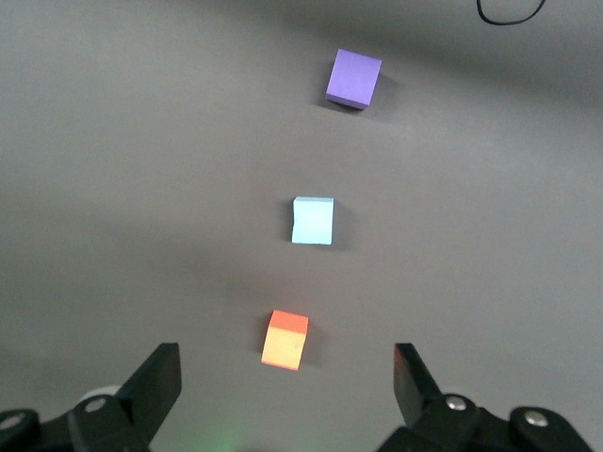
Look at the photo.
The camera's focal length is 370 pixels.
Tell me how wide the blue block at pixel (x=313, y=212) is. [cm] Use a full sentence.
The estimated width of the blue block at pixel (x=313, y=212) is 5.4 cm.

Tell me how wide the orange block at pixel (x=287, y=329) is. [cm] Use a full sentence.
The estimated width of the orange block at pixel (x=287, y=329) is 5.9 cm.

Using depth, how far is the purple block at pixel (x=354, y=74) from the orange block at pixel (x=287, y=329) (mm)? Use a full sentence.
Measured in 3D, the distance from the purple block at pixel (x=354, y=74) to the orange block at pixel (x=287, y=329) is 388 mm.

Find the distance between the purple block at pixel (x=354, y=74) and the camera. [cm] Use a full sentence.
The distance between the lens and the purple block at pixel (x=354, y=74) is 49.2 cm.

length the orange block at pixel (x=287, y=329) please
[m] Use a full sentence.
The span of the orange block at pixel (x=287, y=329) along its longest direction is 0.087 m.

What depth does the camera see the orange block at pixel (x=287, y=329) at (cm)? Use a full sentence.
The camera is separated from the orange block at pixel (x=287, y=329) by 57.4 cm.

